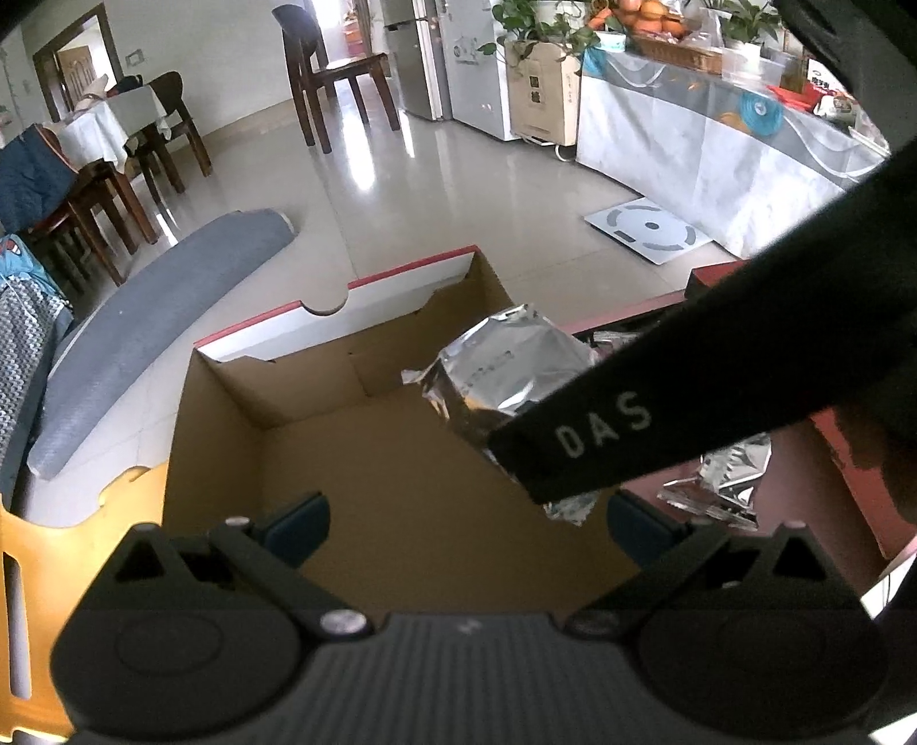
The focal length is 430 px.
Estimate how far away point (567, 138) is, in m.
1.161
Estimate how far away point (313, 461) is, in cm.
33.6
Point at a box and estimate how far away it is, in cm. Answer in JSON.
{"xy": [543, 81], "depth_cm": 106.7}
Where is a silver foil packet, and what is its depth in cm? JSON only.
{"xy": [514, 358], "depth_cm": 15.9}
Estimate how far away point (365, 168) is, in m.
1.443
